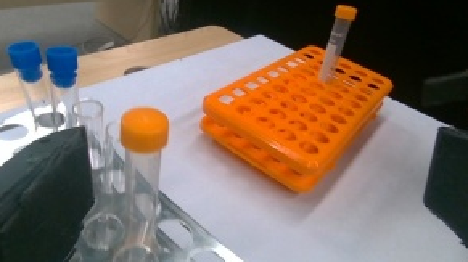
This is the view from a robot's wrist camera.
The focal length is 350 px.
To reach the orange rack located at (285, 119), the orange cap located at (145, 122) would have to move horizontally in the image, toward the right.
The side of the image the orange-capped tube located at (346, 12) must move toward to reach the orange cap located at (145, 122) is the left.
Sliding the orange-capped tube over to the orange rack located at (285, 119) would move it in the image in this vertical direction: down.
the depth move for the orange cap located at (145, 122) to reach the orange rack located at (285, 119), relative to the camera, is farther
